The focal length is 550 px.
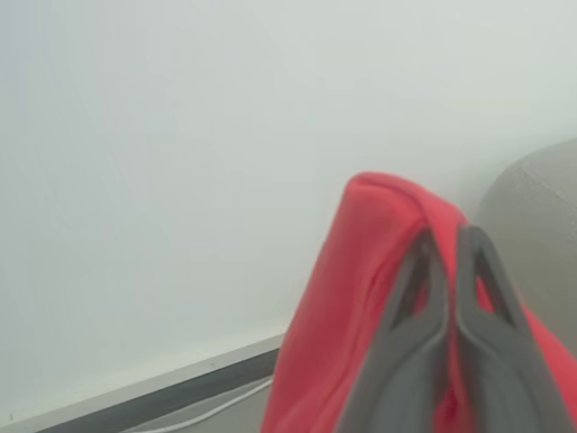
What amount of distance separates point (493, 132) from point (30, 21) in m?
0.543

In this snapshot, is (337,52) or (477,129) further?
(477,129)

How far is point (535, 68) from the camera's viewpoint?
2.336 ft

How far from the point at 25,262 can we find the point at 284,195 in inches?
10.25

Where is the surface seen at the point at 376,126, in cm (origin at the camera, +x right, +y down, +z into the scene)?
(10.7, -11.2, 67.7)

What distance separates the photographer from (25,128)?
1.848 ft

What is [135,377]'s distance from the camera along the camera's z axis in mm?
739

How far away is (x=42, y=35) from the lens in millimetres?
530

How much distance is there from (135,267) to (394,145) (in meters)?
0.328

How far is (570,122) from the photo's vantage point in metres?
0.786

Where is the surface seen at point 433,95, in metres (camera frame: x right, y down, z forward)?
(0.183, -0.157, 0.682)

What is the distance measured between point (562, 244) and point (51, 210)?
50.6 centimetres

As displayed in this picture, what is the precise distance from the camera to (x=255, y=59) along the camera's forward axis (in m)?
0.594

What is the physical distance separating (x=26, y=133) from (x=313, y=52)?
0.274m

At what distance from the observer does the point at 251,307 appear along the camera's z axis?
750 millimetres

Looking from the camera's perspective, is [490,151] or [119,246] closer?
[119,246]

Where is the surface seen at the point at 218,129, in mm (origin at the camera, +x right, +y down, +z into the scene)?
(-68, -91, 619)

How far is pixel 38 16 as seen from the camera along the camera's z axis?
1.716ft

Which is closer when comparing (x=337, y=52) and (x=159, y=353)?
(x=337, y=52)

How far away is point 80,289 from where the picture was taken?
65.9cm

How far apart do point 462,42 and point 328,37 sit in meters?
0.179
